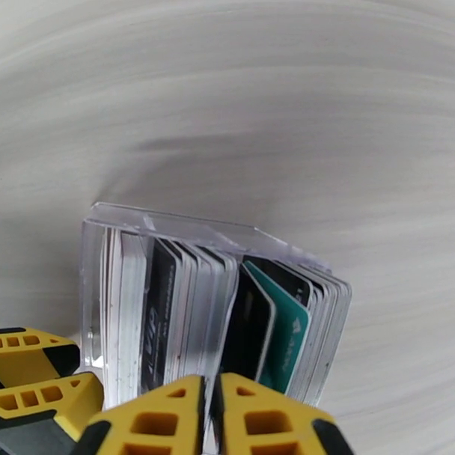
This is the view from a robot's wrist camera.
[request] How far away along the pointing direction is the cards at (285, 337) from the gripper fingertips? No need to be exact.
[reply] Around 1 cm forward.
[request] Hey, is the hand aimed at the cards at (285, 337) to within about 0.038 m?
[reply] yes
